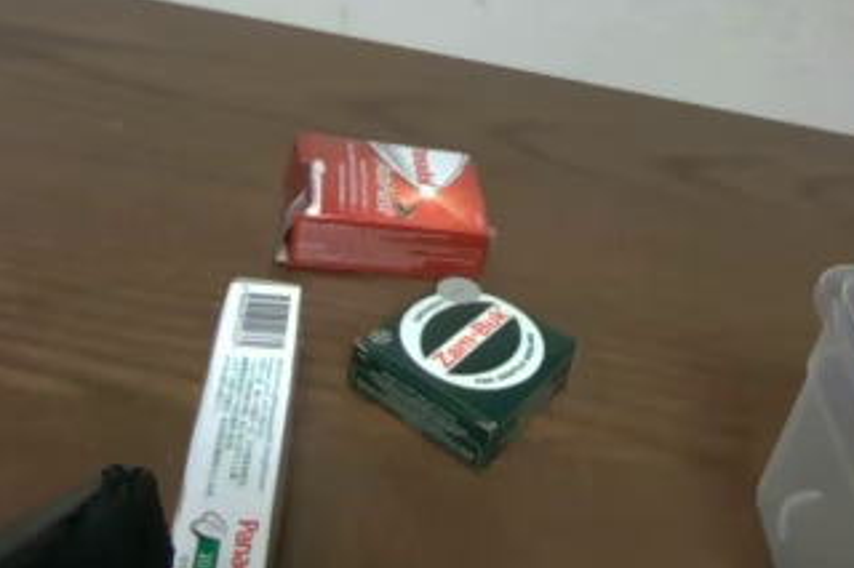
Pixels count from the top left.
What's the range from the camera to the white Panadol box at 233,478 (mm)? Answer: 226
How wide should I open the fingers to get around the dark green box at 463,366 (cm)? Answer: 6
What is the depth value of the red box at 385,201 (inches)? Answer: 15
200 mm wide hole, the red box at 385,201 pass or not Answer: Yes.
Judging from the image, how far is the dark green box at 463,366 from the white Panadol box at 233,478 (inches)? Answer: 4
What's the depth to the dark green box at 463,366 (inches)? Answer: 13
